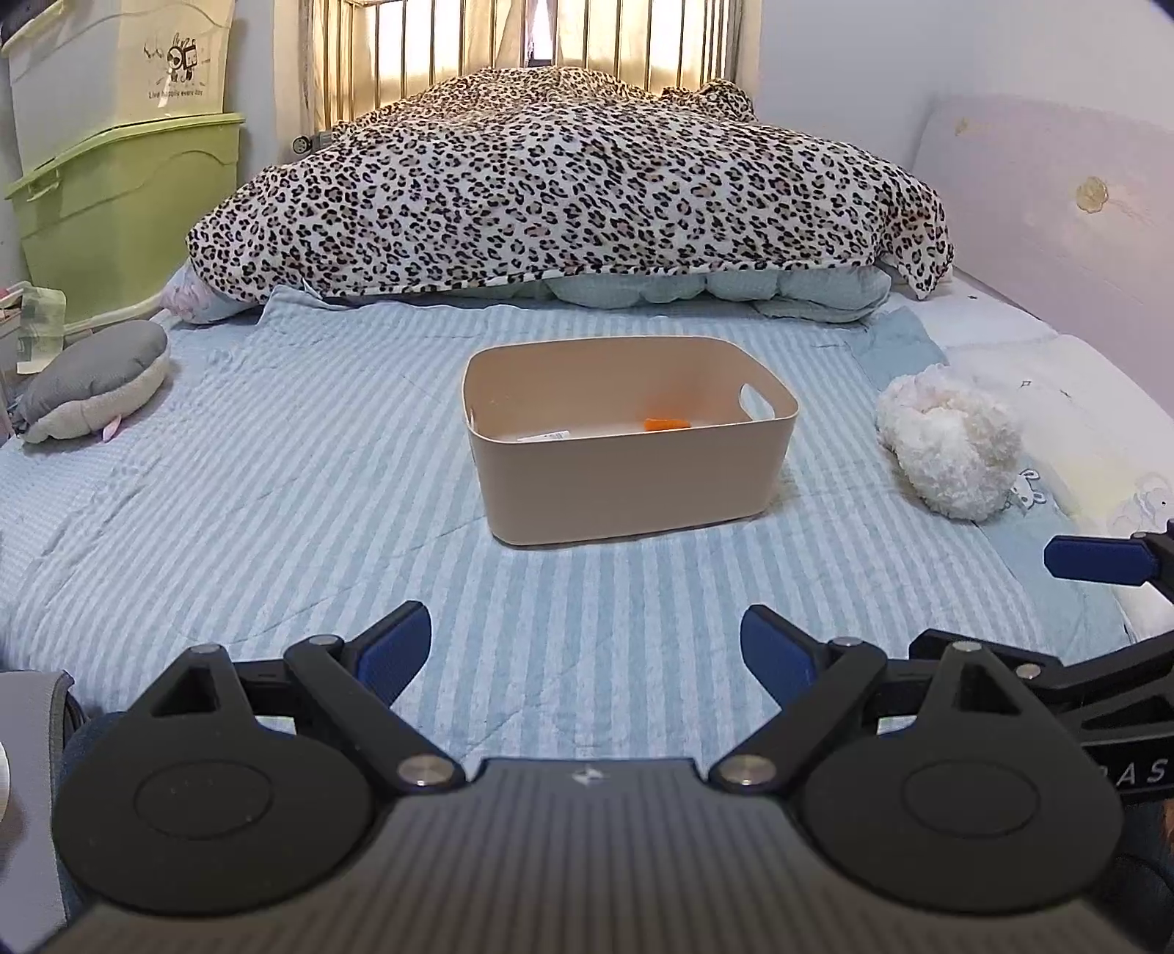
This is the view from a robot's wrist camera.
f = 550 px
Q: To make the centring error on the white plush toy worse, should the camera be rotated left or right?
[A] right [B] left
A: [B] left
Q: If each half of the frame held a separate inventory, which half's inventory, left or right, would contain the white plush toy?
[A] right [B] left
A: [A] right
